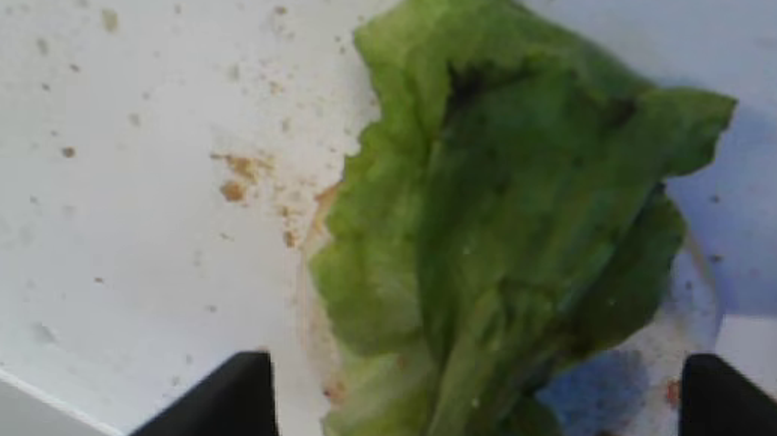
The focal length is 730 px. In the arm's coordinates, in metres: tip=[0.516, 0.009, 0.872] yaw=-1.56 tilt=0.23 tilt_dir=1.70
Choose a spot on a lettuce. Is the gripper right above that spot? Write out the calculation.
Lettuce: pixel (505, 305)
Where the gripper would land: (477, 410)
Error right in the image ~ 0.005 m
Error up in the image ~ 0.021 m
Image right, in the arm's axes = (cos(yaw), sin(yaw)) = (cos(-1.56), sin(-1.56)) = (0.011, -1.000)
Image up, in the arm's axes = (-sin(yaw), cos(yaw)) = (1.000, 0.011)
Move = error right * image right + error up * image up = 0.005 * (0.011, -1.000) + 0.021 * (1.000, 0.011) = (0.021, -0.005) m
Goal = tip + move = (0.516, 0.009) + (0.021, -0.005) = (0.537, 0.004) m
Length of the move = sqrt(0.021**2 + (-0.005)**2) = 0.022 m
Lined up (within 0.02 m)? 0.022 >= 0.02, so no
